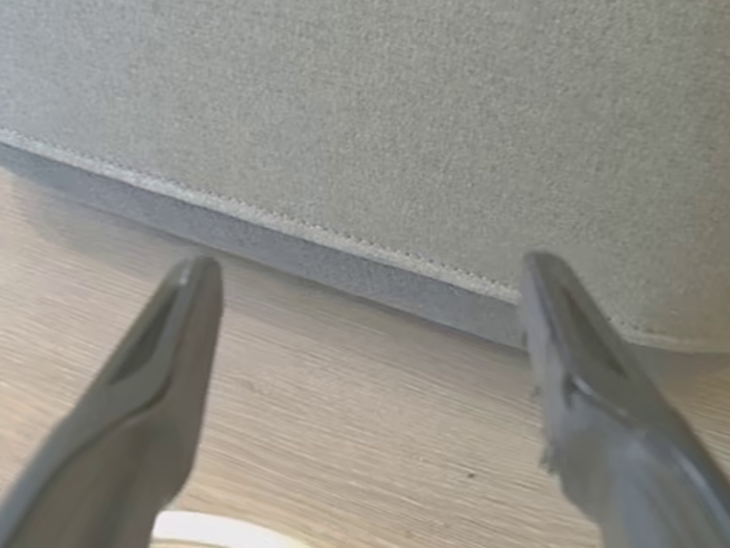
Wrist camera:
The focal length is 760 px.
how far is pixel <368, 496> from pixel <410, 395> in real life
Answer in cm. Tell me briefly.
Roughly 6.7 centimeters in a straight line.
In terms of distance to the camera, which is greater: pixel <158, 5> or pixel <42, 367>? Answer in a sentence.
It's pixel <42, 367>.
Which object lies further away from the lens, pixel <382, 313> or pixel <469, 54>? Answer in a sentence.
The more distant is pixel <382, 313>.
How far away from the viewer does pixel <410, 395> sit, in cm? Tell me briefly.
Estimated at 47.3 centimeters.
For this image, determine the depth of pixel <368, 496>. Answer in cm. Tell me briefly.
Looks like 43.3 centimeters.
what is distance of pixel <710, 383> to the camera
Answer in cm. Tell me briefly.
About 48.4 centimeters.
